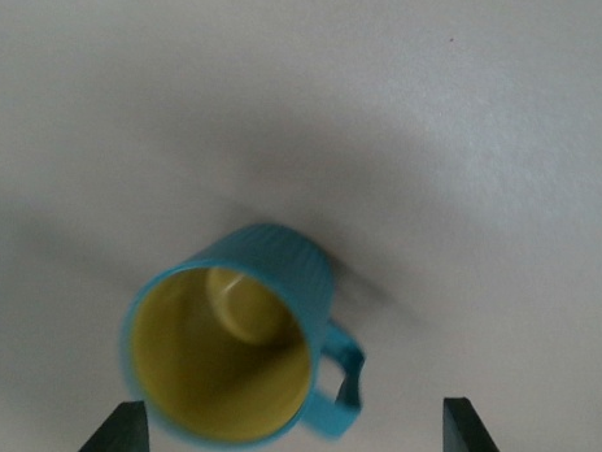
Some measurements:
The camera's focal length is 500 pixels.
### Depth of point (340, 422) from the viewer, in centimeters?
Somewhere near 22.1 centimeters.

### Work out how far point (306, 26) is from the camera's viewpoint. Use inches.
Maybe 10.3 inches.

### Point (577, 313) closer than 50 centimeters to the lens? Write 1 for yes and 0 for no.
1

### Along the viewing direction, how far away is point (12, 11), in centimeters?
Its depth is about 28.8 centimeters.

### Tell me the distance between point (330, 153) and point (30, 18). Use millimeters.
Around 184 millimeters.

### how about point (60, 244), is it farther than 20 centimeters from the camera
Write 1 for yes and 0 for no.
1

